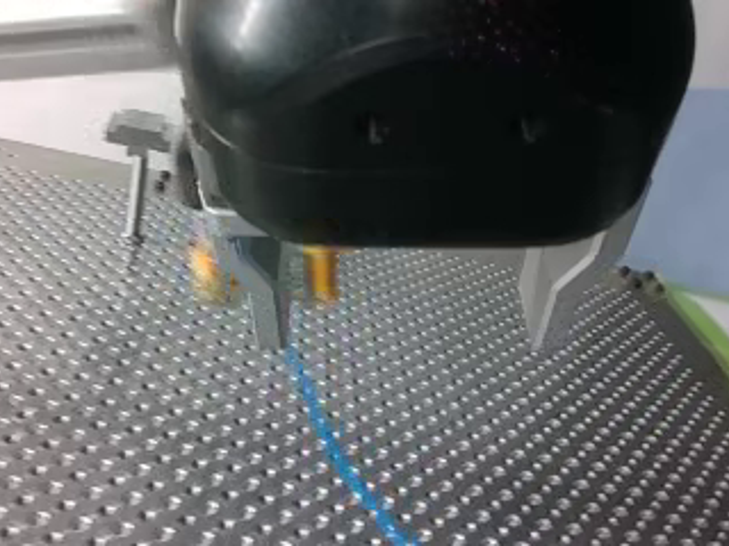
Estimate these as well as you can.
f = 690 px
From the camera, how far is the spot at pixel x=340, y=333? No need to be exact.
Approximately 538 mm
Guess how far the spot at pixel x=144, y=162 is from the lens. No need to be exact.
Approximately 547 mm
Okay, the spot at pixel x=48, y=374 versus the spot at pixel x=629, y=408: which one's closer to the camera?
The spot at pixel x=48, y=374
How far is the spot at pixel x=35, y=385 from me, looking through this camera? No need to be exact.
Approximately 405 mm
From where this photo was taken, how far away is the spot at pixel x=19, y=472? No need to be exact.
Approximately 350 mm
How far is the spot at pixel x=35, y=385 away from the spot at pixel x=144, y=162? No need to be exact.
Approximately 210 mm
